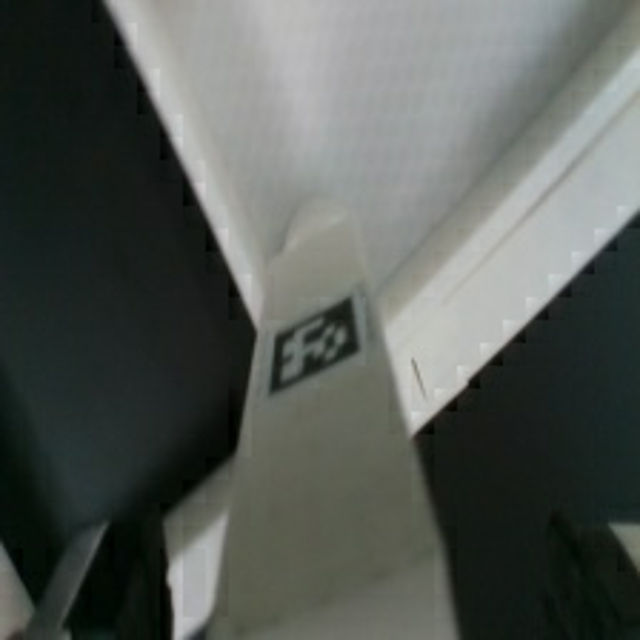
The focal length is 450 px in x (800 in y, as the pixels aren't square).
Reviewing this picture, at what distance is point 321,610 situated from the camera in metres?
0.063

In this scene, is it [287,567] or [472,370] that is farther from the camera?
[472,370]

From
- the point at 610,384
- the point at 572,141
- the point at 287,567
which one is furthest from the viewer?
the point at 610,384

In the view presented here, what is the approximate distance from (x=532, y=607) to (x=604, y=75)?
0.490 feet

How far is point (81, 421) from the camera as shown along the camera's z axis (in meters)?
0.201

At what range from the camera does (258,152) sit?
180 millimetres

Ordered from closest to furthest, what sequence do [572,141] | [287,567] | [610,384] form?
[287,567], [572,141], [610,384]

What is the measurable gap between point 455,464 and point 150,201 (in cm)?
15.2

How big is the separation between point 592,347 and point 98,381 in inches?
8.74

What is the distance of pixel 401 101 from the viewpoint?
0.180 m

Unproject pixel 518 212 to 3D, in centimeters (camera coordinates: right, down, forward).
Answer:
(7.0, -2.1, 16.4)

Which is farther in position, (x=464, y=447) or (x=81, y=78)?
(x=464, y=447)

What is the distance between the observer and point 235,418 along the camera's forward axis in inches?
8.06

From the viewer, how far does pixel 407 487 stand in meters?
0.071

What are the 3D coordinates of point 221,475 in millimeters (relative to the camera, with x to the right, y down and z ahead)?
(-47, 41, 206)

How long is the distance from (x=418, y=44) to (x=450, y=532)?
0.130 metres

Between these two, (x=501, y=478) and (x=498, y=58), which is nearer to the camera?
(x=498, y=58)

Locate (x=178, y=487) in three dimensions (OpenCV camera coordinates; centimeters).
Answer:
(-6.8, 4.5, 20.9)

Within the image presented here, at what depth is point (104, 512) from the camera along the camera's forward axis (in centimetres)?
21.0

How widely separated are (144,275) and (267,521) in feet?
0.442

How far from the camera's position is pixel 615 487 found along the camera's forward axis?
22.2cm

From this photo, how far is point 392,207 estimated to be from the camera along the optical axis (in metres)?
0.187

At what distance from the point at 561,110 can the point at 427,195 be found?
52 millimetres
